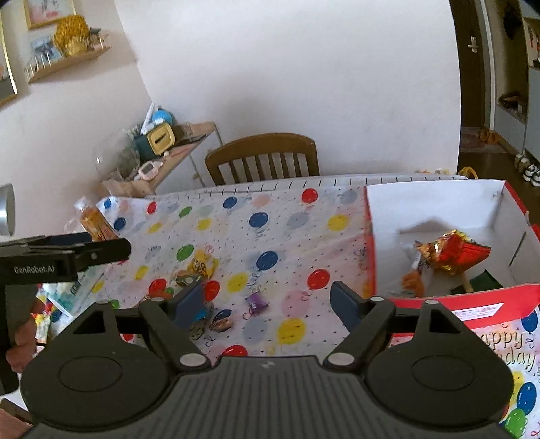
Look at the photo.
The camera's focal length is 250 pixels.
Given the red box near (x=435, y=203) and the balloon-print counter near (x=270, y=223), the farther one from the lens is the balloon-print counter.
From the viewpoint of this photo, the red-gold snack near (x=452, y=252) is 27.5 cm away.
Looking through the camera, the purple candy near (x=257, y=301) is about 38.7 cm away.
